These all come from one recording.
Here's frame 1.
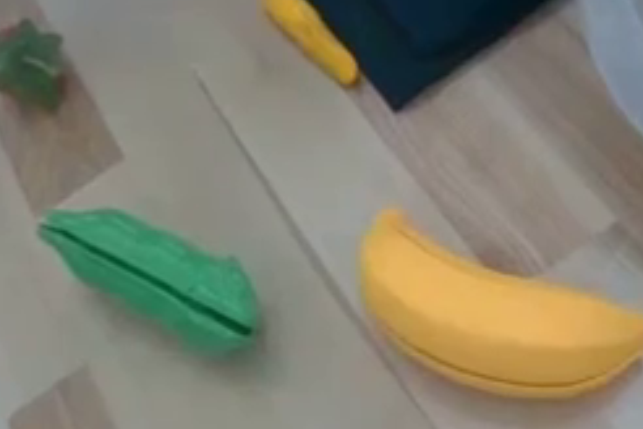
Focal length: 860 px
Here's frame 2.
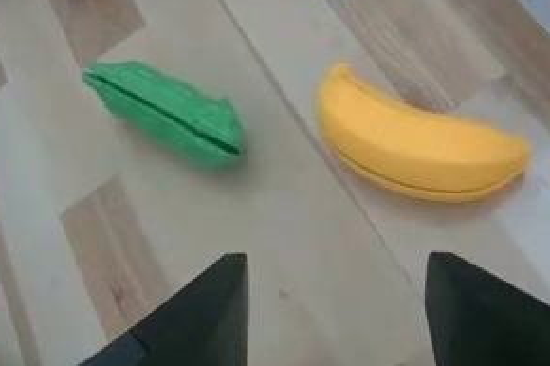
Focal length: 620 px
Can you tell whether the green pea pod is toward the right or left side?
left
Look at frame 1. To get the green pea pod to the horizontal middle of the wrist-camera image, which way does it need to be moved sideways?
right
